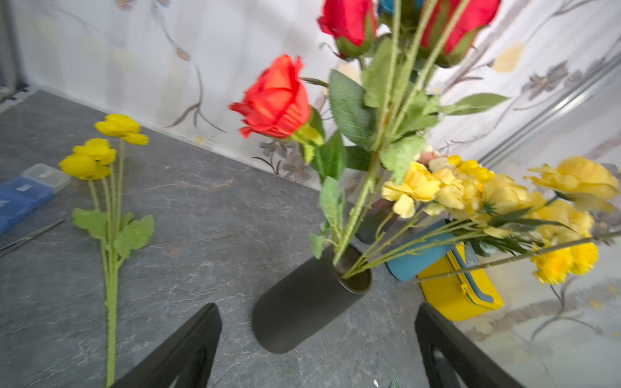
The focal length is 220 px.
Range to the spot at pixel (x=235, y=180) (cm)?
53.7 centimetres
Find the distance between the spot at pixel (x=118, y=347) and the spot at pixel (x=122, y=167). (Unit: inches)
10.8 inches
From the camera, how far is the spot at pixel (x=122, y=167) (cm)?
39.0 centimetres
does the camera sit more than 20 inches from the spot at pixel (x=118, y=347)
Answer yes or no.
No
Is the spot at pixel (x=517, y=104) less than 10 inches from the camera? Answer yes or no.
No
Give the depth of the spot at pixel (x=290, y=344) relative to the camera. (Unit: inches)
12.8 inches
